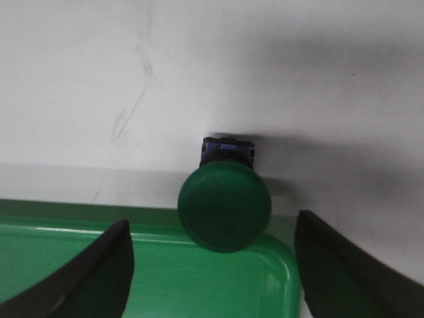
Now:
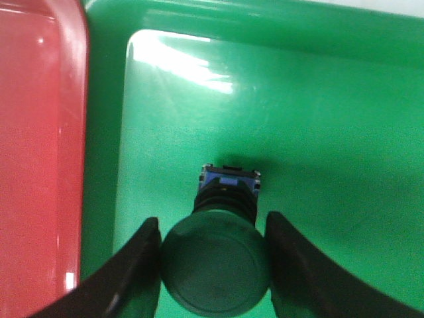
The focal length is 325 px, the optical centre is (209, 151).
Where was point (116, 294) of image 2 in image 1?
on the gripper
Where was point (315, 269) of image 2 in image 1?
on the gripper
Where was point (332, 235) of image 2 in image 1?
out of view
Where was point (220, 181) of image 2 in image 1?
moved
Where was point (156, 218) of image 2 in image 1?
on the gripper
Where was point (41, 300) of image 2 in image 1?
out of view
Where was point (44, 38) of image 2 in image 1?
out of view
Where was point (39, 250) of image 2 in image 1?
out of view
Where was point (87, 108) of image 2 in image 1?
out of view
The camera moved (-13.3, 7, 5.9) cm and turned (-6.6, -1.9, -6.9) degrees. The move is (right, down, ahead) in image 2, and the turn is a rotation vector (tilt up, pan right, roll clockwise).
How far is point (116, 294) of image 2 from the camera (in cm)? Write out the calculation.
Same point in image 1: it moves with the camera, so can't triangulate
Depth: about 6.9 cm
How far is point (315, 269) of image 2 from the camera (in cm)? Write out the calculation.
Same point in image 1: it moves with the camera, so can't triangulate
Depth: about 7.8 cm
